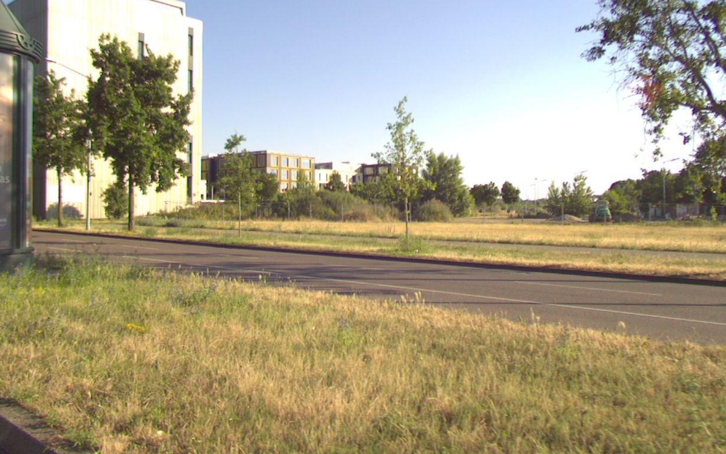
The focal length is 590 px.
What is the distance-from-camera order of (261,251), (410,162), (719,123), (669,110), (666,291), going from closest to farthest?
(666,291) < (719,123) < (669,110) < (410,162) < (261,251)

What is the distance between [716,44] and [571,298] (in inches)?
347

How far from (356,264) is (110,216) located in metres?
46.7

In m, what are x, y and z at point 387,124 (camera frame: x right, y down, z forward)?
(0.84, -3.48, 20.44)

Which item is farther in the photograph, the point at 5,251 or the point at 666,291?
the point at 666,291

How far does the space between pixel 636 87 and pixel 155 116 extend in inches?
998

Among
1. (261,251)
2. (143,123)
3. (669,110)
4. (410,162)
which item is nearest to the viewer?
(669,110)

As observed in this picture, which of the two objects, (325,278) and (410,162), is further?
(410,162)

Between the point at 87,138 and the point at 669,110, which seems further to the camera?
the point at 87,138

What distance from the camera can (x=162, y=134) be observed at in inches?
1279

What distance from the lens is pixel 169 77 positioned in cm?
3286

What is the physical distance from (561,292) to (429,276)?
3470 mm

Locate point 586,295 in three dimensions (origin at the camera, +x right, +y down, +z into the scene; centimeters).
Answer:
(403, 120, 1090)

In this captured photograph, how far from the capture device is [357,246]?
24.5 metres

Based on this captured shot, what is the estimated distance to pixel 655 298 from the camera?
10.7 meters

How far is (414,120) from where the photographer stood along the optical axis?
20902 mm

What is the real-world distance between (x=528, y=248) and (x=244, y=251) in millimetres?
10922

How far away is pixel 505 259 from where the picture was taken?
17.5 m

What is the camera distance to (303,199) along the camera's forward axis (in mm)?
66103

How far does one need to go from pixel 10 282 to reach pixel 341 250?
13.6 m

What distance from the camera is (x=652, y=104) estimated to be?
16.2 meters

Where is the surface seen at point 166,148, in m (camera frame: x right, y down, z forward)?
(-11.53, -4.52, 34.21)

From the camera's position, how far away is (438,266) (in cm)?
1802
